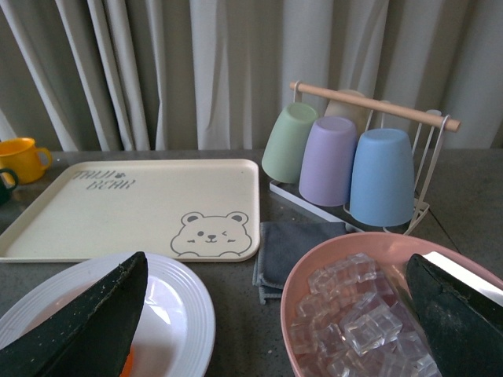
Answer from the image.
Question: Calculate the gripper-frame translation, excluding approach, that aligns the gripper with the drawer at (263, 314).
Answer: no drawer in view

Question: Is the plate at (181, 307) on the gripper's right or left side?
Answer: left

